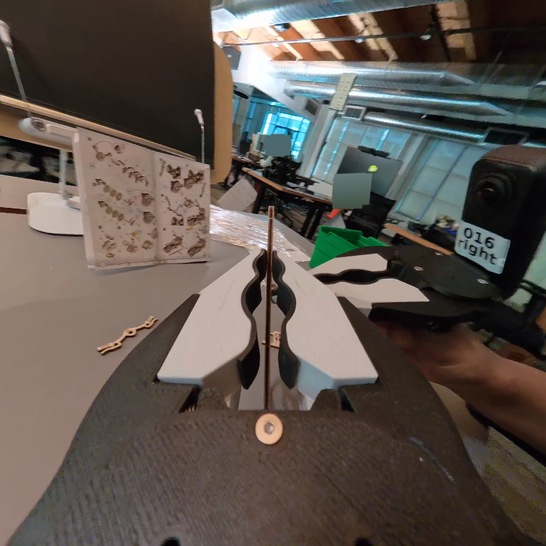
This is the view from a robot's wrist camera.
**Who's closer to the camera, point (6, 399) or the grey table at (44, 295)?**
Point (6, 399)

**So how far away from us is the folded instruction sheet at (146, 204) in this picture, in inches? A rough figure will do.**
Approx. 13 in

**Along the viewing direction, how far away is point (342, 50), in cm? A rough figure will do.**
Approx. 443 cm

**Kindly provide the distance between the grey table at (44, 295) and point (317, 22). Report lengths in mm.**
Approx. 5823 mm

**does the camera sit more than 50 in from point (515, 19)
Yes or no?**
Yes

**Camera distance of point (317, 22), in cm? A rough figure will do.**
Approx. 397 cm

